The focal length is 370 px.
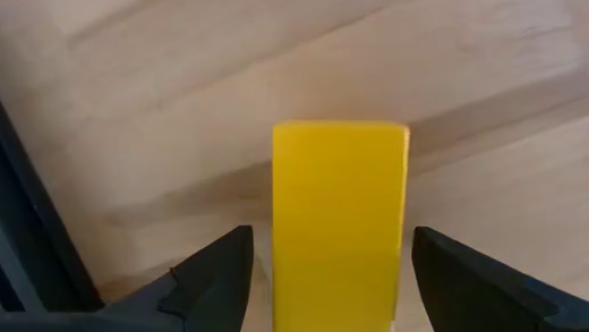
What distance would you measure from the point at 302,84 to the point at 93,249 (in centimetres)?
8.8

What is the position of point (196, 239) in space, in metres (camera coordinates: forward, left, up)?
(0.119, 0.032, -0.024)

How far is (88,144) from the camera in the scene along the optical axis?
116mm

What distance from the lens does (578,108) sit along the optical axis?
0.106 metres

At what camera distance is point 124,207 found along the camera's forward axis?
0.119 meters

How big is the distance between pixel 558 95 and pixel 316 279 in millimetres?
88

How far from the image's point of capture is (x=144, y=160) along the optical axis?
0.116m

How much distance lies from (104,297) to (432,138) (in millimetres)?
120

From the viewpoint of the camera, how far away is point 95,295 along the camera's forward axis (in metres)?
0.123

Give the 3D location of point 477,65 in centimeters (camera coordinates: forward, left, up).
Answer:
(10.6, -5.3, 2.9)

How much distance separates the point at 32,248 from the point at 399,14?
0.424 feet

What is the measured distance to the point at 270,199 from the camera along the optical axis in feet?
0.378

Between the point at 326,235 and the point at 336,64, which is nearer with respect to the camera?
the point at 326,235

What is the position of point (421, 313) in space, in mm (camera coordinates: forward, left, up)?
(119, -42, -49)

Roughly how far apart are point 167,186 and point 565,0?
0.420 ft

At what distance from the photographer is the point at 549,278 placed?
11.5cm

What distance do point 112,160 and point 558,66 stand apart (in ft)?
0.449

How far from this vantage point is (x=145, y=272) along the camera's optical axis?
0.399ft

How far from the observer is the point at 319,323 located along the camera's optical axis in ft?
0.299

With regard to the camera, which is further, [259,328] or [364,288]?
[259,328]
